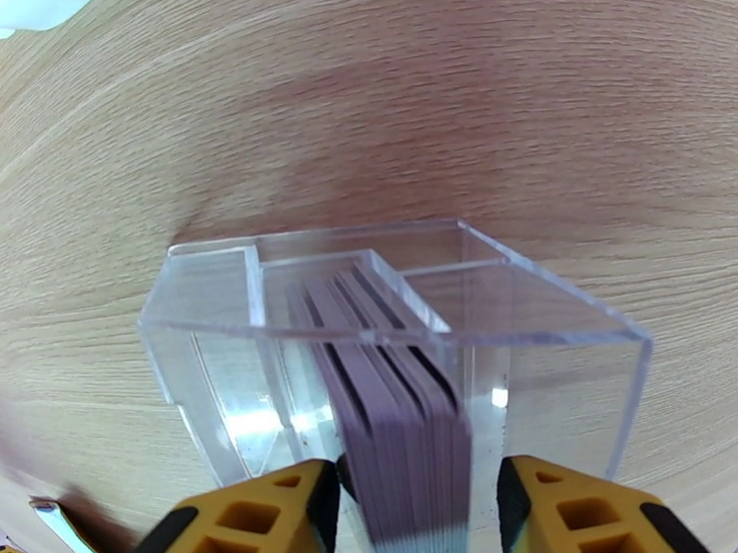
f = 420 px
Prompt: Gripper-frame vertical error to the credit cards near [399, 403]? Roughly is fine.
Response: Roughly 1 inch up.

